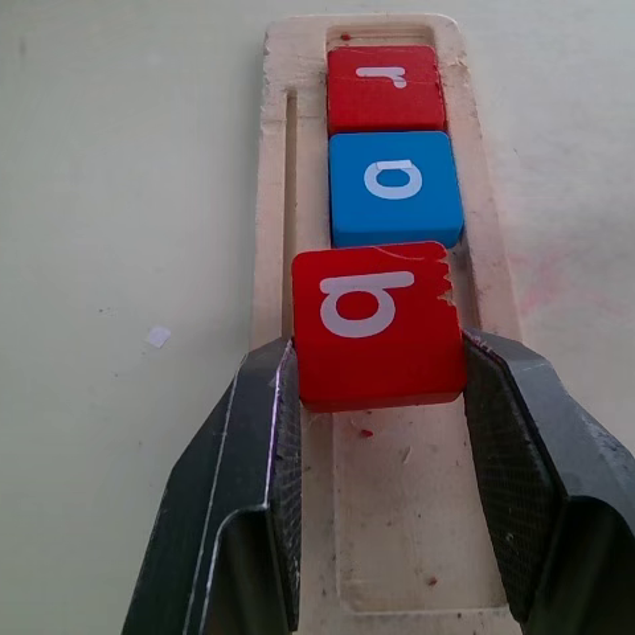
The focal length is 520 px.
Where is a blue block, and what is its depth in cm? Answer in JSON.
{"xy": [394, 179], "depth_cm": 13.4}
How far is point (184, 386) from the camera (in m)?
0.125
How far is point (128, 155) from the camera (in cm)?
15.9
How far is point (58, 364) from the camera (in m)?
0.130
